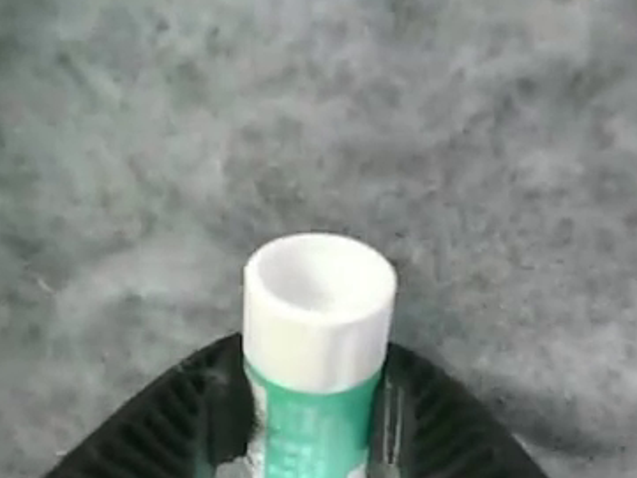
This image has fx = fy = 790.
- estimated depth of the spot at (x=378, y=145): 10.7 cm
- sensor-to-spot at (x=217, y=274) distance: 12.0 cm
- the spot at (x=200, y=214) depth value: 11.4 cm
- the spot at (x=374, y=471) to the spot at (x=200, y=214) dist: 5.7 cm
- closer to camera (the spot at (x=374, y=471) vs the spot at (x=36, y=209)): the spot at (x=36, y=209)
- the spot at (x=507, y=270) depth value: 11.8 cm
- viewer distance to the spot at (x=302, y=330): 10.6 cm
